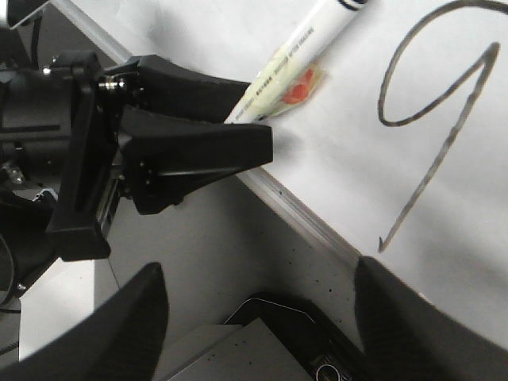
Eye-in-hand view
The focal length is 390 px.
Given the gripper's current pointing direction, how far ahead of the fingertips is the marker at (327, 19)? -> 8.3 cm
how far up or down should you move the gripper, in its own frame, to line up on the marker at (327, 19)? -> 7.7 cm up
Which way is the marker at (327, 19) from the gripper, left or right? -> right
